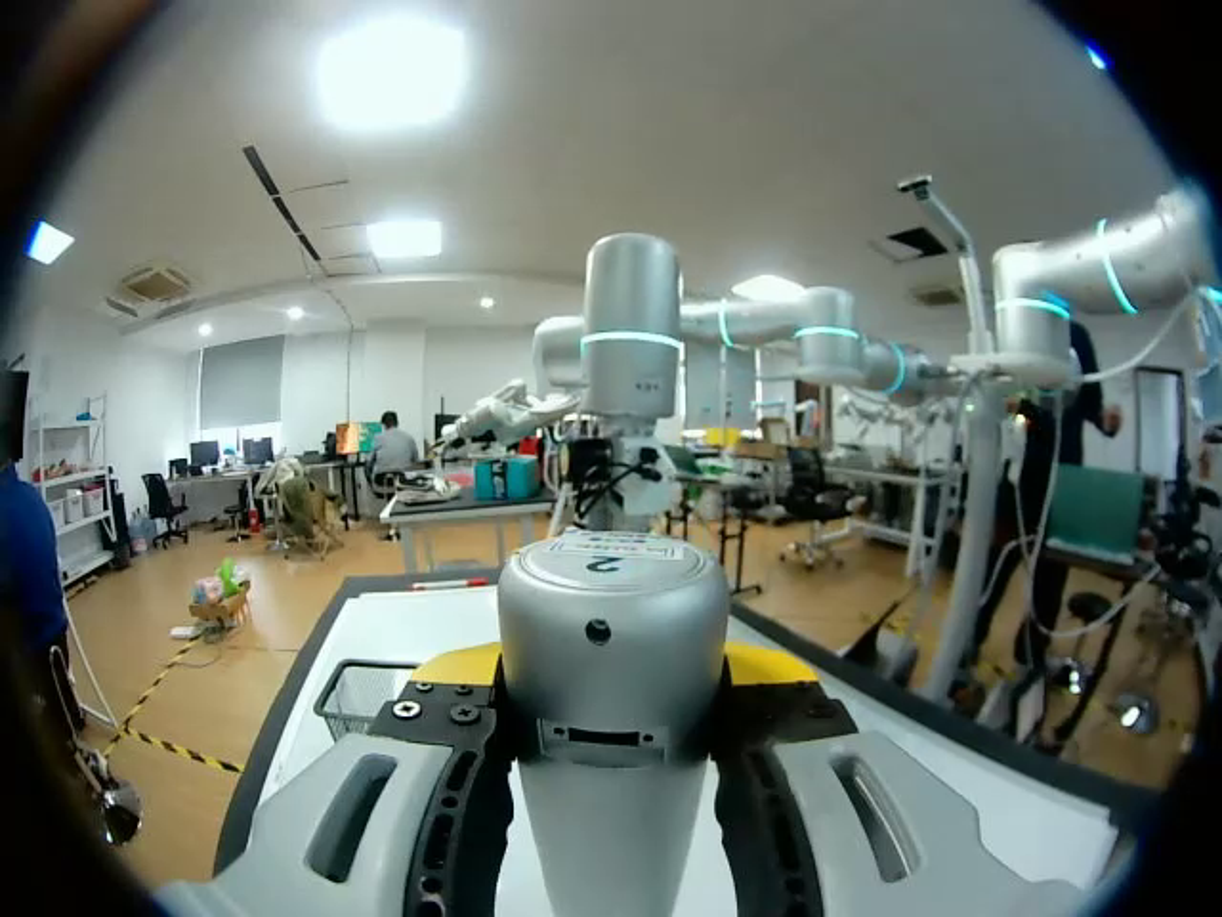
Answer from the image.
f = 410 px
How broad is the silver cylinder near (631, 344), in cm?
9.1 cm

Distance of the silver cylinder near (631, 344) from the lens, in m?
0.359 m

